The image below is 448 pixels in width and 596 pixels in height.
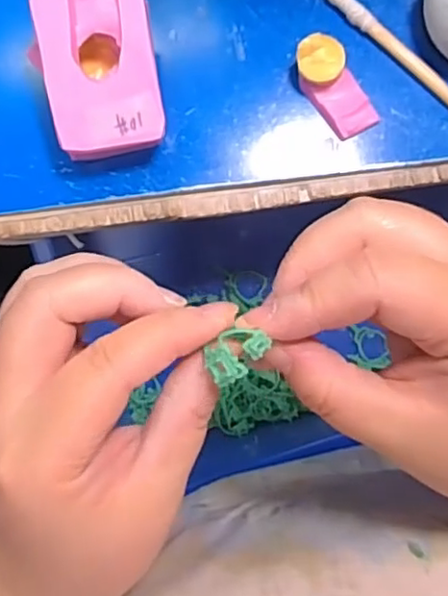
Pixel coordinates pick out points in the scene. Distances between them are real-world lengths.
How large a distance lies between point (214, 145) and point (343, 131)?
0.058 metres

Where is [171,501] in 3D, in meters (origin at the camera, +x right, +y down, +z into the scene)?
(-0.017, 0.064, 0.206)

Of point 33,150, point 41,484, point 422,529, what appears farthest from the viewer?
point 33,150

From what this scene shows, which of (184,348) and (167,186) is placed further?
(167,186)

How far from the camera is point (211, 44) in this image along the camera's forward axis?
0.948ft

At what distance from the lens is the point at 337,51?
0.891 ft

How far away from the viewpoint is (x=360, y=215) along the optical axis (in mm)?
189

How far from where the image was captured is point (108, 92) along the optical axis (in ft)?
0.838

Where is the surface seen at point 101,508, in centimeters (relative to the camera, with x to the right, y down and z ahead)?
(-3.6, 6.1, 18.9)

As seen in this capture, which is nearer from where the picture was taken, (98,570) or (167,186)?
(98,570)

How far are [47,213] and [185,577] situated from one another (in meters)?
0.167

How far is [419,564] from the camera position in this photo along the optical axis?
240mm

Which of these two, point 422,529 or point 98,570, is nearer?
point 98,570

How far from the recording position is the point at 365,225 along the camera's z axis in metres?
0.188

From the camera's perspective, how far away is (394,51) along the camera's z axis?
28.4 cm

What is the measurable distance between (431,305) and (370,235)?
2.8 cm

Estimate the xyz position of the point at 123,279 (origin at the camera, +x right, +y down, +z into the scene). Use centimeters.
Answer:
(-3.1, -0.6, 19.3)

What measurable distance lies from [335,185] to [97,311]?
0.485 ft

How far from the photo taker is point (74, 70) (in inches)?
9.95

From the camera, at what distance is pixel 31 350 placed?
18.5 cm

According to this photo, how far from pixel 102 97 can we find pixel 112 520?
0.163 meters

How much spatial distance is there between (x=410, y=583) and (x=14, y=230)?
0.217 m

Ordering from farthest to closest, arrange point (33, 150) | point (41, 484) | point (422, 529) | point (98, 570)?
point (33, 150) > point (422, 529) > point (98, 570) > point (41, 484)
